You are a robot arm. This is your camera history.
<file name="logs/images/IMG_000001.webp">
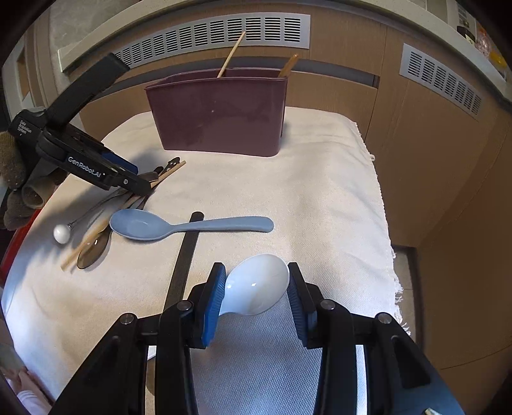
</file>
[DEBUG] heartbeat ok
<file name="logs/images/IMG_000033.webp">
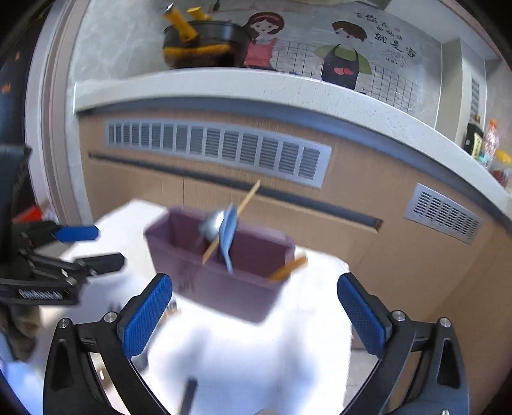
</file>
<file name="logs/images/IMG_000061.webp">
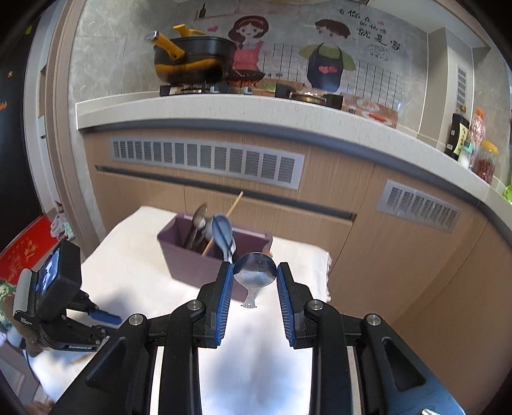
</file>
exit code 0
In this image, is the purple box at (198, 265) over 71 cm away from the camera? No
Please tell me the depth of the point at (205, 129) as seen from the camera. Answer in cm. 39.7
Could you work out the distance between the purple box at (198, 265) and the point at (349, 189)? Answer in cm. 33.6
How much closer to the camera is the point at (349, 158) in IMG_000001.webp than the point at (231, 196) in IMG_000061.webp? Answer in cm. 24.9
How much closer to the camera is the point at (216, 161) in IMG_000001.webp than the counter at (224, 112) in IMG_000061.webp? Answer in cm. 10.4
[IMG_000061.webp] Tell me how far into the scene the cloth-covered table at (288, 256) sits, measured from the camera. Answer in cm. 44.0
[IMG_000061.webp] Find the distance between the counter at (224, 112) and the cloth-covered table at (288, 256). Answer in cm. 33.9
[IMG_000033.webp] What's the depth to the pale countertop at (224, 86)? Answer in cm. 28.0
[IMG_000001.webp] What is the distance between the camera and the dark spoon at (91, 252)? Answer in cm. 14.8
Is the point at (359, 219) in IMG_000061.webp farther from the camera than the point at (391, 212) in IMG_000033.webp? Yes
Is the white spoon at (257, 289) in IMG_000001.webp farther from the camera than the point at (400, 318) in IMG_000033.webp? Yes
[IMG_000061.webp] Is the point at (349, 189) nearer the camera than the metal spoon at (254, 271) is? No
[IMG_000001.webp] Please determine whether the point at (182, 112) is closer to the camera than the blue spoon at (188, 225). No
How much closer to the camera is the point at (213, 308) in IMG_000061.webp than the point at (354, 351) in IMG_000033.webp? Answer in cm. 56.9
